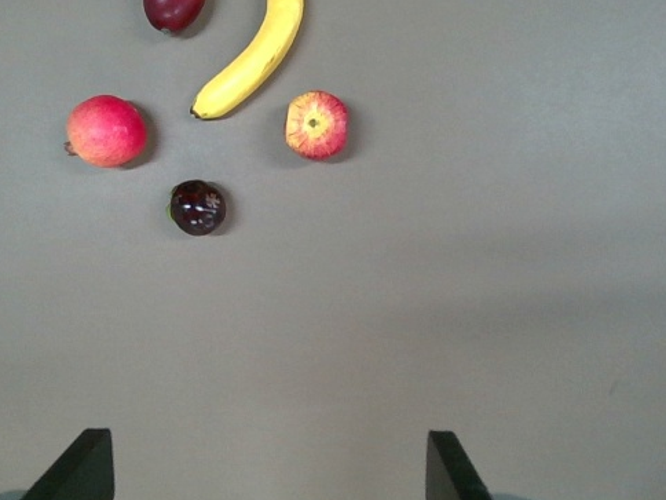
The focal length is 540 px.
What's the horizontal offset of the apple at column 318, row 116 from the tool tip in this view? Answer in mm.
right 25 mm
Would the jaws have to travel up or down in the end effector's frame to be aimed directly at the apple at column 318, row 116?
up
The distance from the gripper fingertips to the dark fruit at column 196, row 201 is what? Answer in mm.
430 mm
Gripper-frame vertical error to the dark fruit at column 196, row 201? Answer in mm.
up 85 mm
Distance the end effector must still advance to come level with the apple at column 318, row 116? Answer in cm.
38.8 cm
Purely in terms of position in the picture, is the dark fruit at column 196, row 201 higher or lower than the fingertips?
higher
